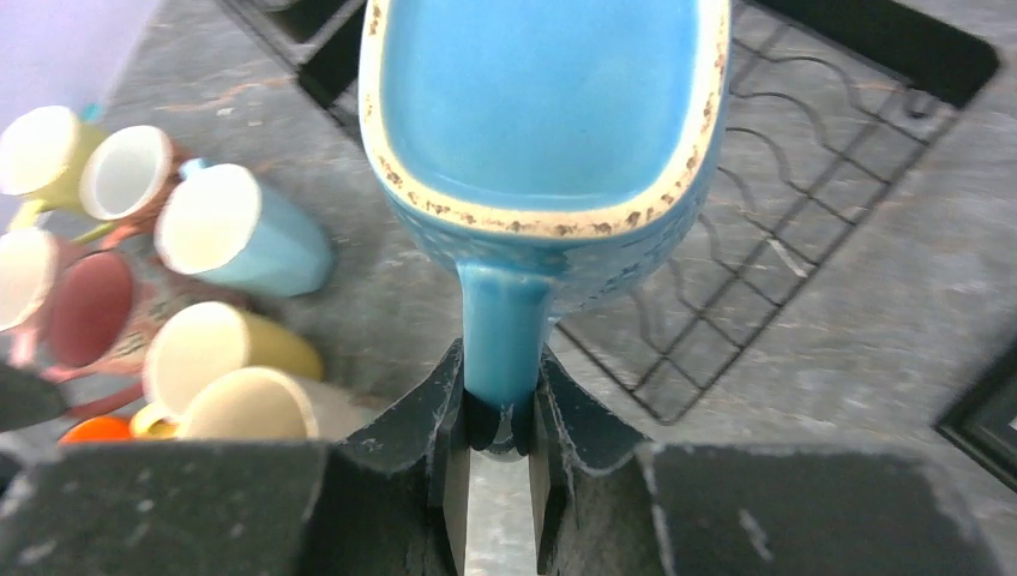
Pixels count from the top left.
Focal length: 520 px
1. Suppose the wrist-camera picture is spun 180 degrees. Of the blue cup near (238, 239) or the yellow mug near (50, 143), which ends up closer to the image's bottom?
the yellow mug
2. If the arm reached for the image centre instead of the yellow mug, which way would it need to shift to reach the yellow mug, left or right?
left
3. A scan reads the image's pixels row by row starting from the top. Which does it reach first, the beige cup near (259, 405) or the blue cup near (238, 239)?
the blue cup
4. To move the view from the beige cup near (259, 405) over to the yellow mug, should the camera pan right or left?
left
